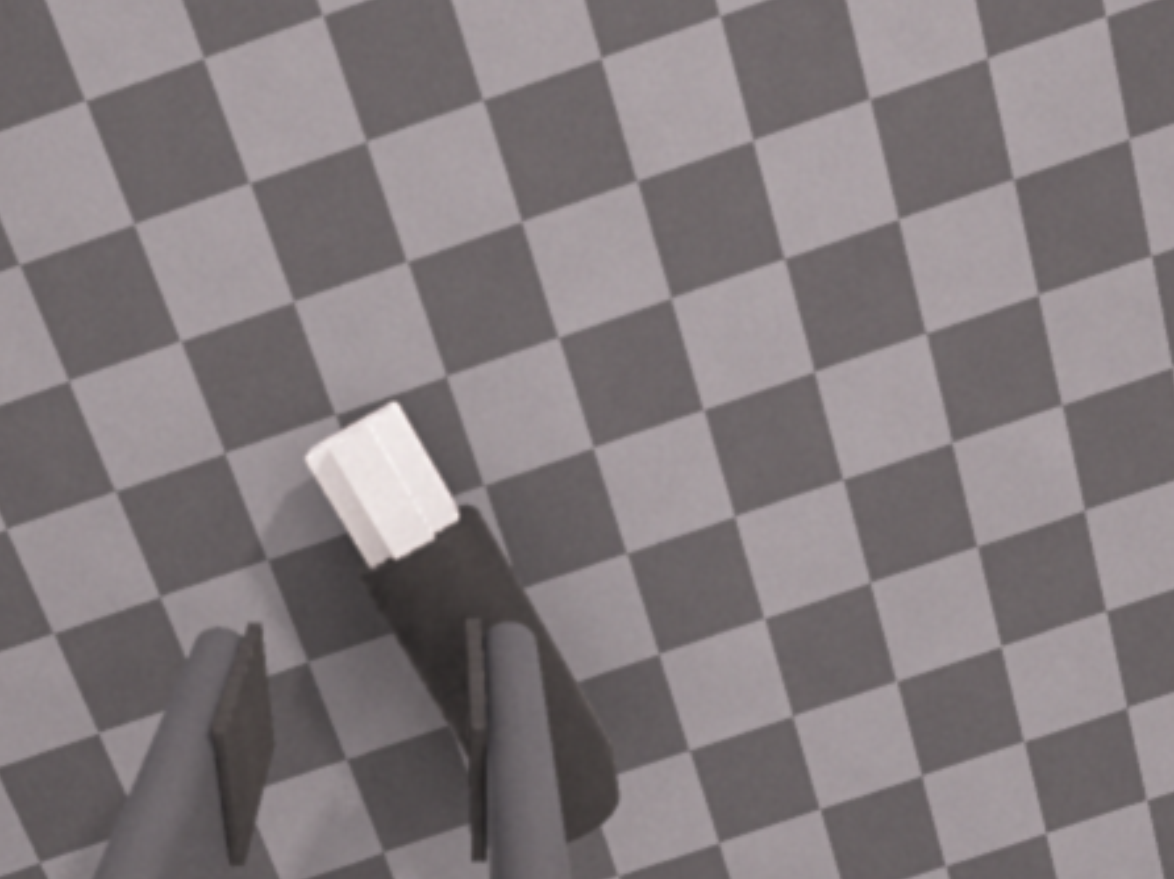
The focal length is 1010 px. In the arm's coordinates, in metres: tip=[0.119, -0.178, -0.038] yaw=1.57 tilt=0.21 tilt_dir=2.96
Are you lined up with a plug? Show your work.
Plug: pixel (451, 582)
Spot straight below the gripper: (374, 629)
Error right in the image ≈ 0.010 m
Error up in the image ≈ 0.010 m
Image right, in the arm's axes = (cos(yaw), sin(yaw)) = (cos(1.57), sin(1.57)) = (0.001, 1.000)
Image up, in the arm's axes = (-sin(yaw), cos(yaw)) = (-1.000, 0.001)
Move = error right × image right + error up × image up = 0.010 × (0.001, 1.000) + 0.010 × (-1.000, 0.001) = (-0.010, 0.010) m
New position = tip + move = (0.119, -0.178) + (-0.010, 0.010) = (0.109, -0.168) m
Length of the move = √((-0.010)² + 0.010²) = 0.014 m
Lined up (within 0.02 m)? 0.014 < 0.02, so yes
